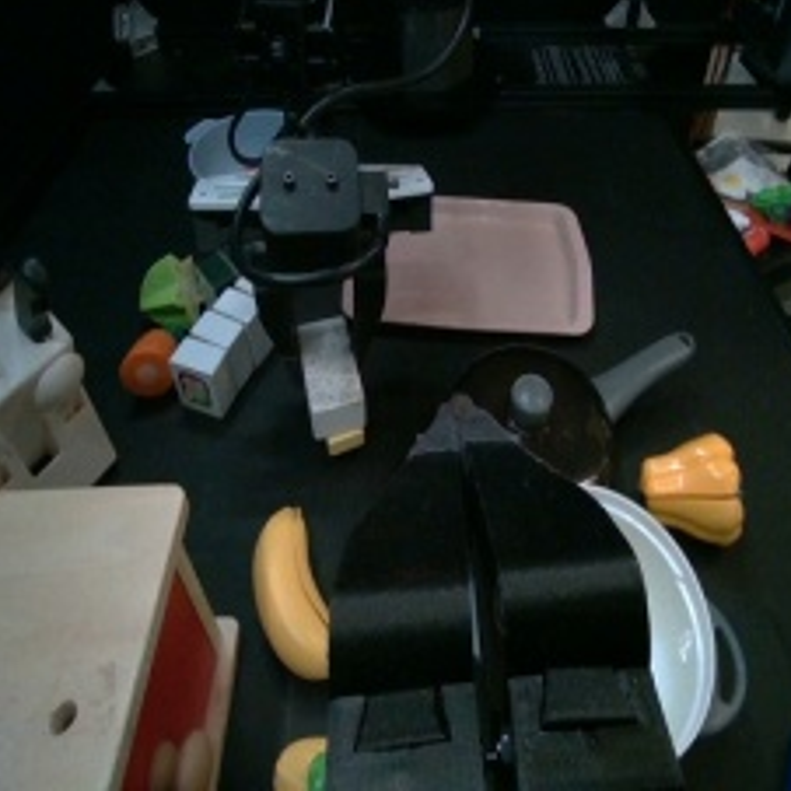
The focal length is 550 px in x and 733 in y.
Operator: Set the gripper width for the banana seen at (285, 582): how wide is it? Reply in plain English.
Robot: It measures about 3.5 centimeters.
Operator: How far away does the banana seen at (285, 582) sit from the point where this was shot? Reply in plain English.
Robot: I'd estimate 30.2 centimeters.
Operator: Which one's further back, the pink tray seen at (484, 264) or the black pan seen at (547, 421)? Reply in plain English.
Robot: Probably the pink tray.
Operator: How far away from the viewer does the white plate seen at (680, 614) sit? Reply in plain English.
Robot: Roughly 27.5 centimeters.
